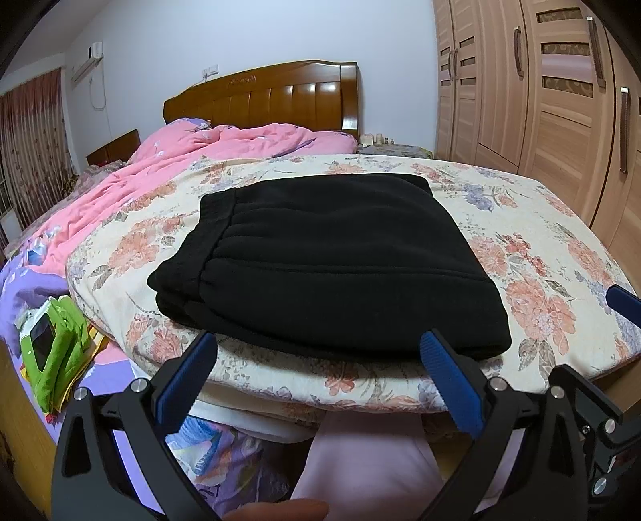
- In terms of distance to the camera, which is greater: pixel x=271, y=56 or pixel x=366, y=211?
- pixel x=271, y=56
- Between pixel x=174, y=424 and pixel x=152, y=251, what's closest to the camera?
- pixel x=174, y=424
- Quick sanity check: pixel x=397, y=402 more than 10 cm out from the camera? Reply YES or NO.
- YES
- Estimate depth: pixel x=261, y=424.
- 26.4 cm
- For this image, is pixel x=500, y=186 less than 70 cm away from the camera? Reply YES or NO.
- YES
